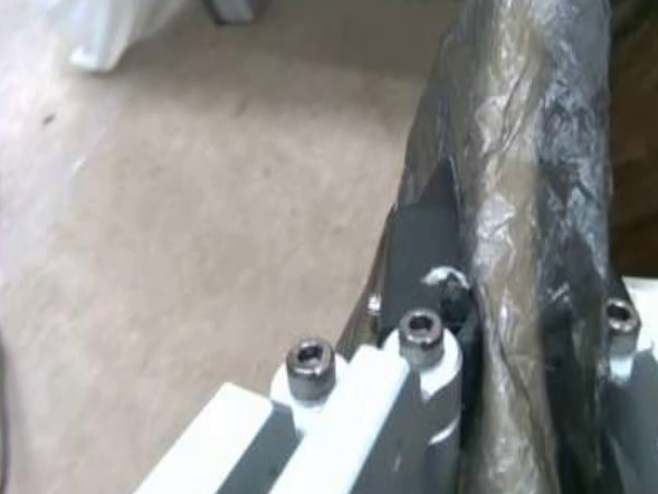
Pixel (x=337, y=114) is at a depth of 27.1 inches.
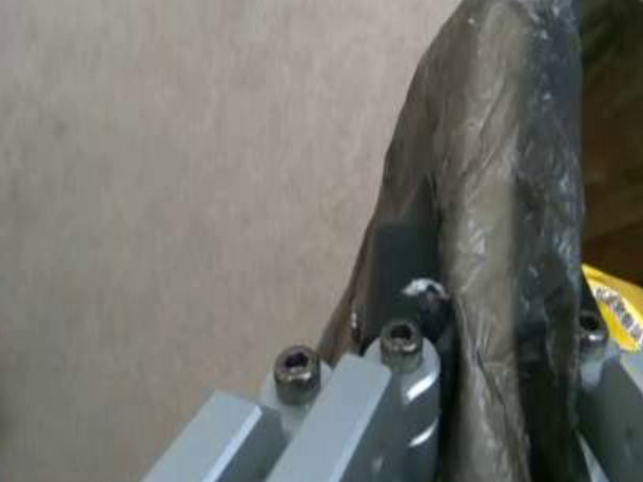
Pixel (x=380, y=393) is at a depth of 3.6 inches.
